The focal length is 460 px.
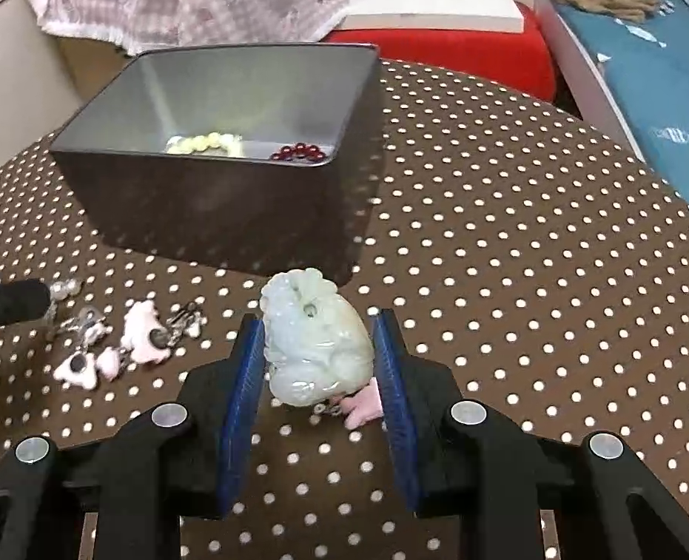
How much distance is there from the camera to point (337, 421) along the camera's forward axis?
166 mm

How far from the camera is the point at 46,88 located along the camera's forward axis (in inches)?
32.56

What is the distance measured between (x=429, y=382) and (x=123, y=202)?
166 millimetres

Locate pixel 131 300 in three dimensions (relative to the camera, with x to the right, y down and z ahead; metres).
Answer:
(-0.103, 0.012, 0.206)

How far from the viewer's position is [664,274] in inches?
7.28

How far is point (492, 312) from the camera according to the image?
18.7 centimetres

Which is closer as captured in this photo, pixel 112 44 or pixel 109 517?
pixel 109 517

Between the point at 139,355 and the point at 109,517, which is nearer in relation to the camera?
the point at 109,517

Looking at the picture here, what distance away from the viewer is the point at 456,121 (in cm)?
26.5

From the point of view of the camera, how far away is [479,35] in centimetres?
107.5

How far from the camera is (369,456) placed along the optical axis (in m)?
0.157

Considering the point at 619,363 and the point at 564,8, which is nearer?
the point at 619,363

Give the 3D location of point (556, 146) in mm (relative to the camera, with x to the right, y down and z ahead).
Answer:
(128, -75, 243)

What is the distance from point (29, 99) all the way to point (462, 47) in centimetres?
110.6

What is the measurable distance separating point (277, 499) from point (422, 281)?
109mm

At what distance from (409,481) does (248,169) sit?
11.7 cm

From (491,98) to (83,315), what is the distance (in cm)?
27.8

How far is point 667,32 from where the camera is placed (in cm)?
91.0

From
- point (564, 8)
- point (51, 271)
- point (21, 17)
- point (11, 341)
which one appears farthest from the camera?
point (564, 8)

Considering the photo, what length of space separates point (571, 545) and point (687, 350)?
15.4cm

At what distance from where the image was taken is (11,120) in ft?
2.463

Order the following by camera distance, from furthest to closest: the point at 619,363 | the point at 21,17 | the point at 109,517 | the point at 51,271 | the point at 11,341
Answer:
the point at 21,17, the point at 51,271, the point at 11,341, the point at 619,363, the point at 109,517

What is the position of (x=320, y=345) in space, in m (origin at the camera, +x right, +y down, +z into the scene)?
(-0.006, 0.017, 0.120)
